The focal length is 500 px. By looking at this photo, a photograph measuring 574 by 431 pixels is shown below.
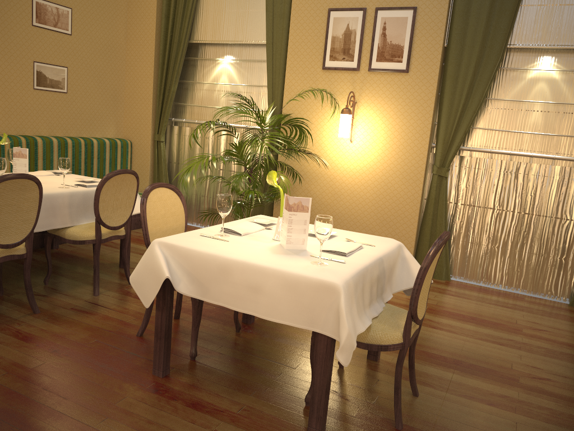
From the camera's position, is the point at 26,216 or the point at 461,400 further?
the point at 26,216

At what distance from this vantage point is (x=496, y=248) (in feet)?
16.1

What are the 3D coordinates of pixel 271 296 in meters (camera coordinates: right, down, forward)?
(-0.07, 0.36, 2.22)

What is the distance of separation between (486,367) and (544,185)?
89.9 inches

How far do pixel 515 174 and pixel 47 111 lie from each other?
5.01 metres

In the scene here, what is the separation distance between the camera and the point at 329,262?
238cm

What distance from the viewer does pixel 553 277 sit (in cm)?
471

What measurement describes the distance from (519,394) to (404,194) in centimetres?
255

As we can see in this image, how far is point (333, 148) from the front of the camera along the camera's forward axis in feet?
17.6

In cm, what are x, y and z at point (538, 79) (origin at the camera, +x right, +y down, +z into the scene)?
(235, -126, 463)

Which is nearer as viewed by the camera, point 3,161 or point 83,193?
point 3,161

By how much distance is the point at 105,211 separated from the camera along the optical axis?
369 centimetres

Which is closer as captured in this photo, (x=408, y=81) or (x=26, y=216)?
(x=26, y=216)

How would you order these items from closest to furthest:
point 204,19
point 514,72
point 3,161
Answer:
point 3,161 → point 514,72 → point 204,19

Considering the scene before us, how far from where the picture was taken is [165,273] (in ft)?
7.67

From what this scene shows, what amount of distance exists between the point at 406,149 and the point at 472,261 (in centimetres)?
131

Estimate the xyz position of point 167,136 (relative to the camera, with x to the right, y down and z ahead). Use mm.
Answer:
(-1572, -1047, 6562)

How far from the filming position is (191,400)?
2463mm

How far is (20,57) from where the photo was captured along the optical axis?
17.0 ft

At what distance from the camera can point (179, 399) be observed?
2463 millimetres

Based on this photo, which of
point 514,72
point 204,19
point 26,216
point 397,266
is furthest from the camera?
point 204,19

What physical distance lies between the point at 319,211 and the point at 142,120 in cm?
272

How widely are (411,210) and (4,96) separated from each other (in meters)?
4.32
